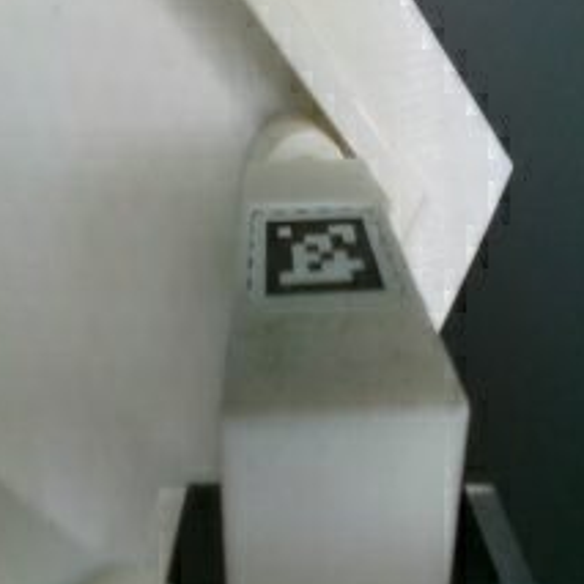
- If you measured from the camera, would the spot at pixel (470, 390) or the spot at pixel (124, 316) be closer?
- the spot at pixel (124, 316)
- What's the distance to the spot at pixel (124, 319) from the camera position?
- approx. 14.9 cm
- Checking: how far is the spot at pixel (437, 28) from my camera right now?
- approx. 14.7 cm
- What depth would a depth sensor at the camera report for the spot at pixel (111, 415)?
- approx. 15.5 cm
- Estimate the camera's range to the spot at pixel (78, 536).
- approx. 16.1 cm
- Camera-to-spot at pixel (149, 256) range?
- approx. 14.6 cm
